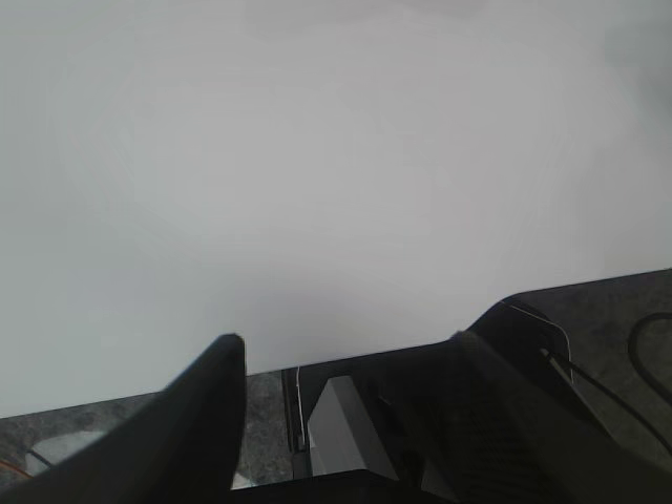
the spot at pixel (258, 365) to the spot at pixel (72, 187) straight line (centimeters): 16
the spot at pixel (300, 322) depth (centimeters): 33
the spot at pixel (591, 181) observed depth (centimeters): 36
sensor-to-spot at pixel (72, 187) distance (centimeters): 32
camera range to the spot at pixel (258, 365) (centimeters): 33
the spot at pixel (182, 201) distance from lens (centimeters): 33
